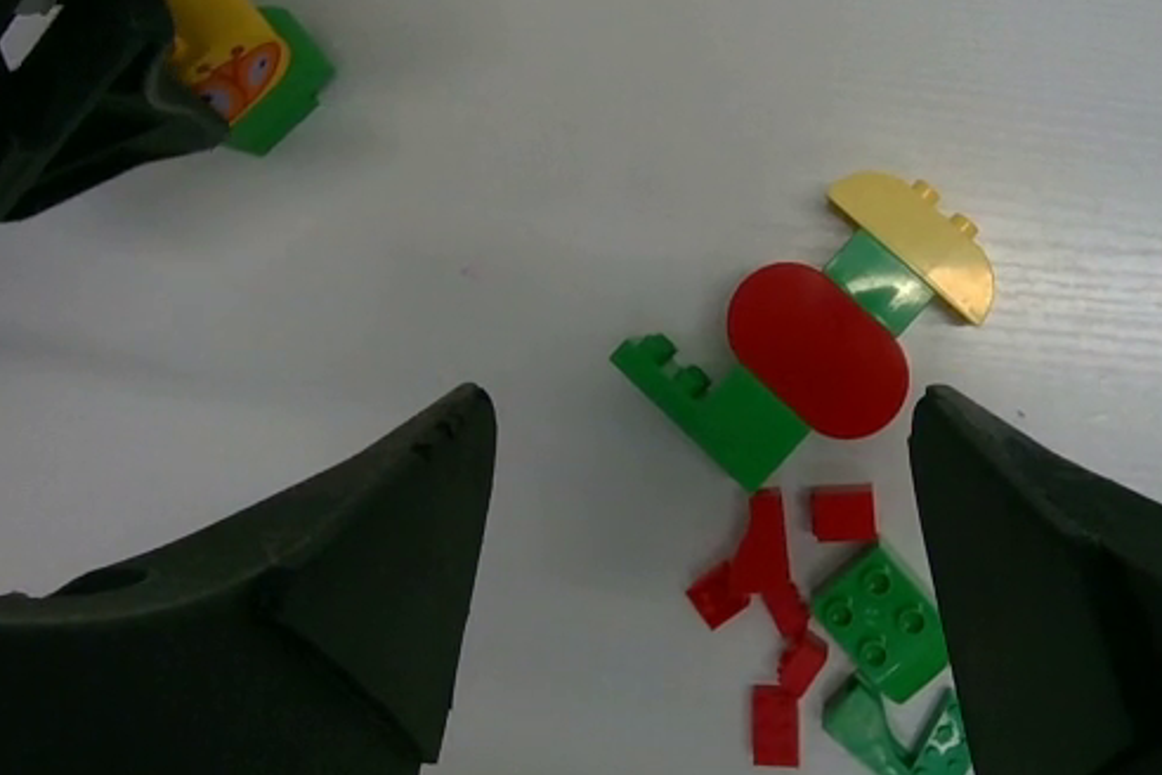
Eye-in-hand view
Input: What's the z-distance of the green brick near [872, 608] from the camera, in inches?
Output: 11.6 in
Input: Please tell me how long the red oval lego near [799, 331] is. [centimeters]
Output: 6.0 cm
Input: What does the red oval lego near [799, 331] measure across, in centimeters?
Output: 3.7 cm
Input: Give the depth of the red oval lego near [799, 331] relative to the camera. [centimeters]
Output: 29.0 cm
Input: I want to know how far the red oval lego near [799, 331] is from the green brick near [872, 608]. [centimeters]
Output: 9.2 cm
